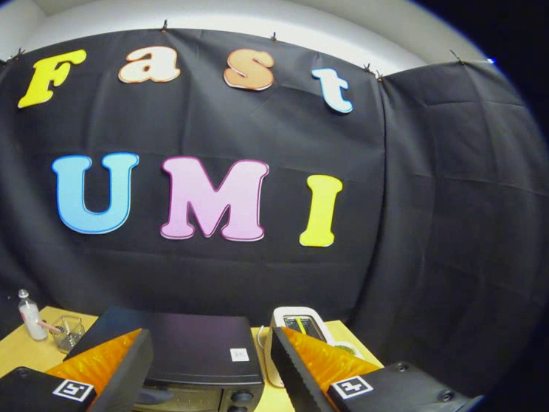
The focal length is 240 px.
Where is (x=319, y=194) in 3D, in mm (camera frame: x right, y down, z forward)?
(182, -55, 966)

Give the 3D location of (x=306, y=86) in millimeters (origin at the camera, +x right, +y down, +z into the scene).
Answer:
(181, -610, 962)

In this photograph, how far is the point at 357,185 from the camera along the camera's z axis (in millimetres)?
1045

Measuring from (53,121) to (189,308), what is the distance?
1020mm

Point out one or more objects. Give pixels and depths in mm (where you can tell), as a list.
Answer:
- clear bottle (31,314)
- black toaster oven (187,361): 272 mm
- white appliance (299,327)
- small wire-mesh basket (68,331)

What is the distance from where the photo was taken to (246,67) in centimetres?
85.5

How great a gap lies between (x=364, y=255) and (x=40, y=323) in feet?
4.185

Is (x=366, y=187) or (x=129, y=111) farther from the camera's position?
(x=366, y=187)

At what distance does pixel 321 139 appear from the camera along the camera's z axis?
0.975 meters

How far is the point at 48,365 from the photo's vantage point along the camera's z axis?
0.246m

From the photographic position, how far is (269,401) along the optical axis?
354 mm

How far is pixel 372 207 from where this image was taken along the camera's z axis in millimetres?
1083

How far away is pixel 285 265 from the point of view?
0.925 metres

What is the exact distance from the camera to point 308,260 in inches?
37.81

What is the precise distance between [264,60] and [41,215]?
1.161 meters

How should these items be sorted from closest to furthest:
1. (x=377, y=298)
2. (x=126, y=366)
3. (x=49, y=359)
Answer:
(x=126, y=366), (x=49, y=359), (x=377, y=298)

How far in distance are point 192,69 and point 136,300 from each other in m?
1.059

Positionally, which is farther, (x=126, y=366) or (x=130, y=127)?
(x=130, y=127)
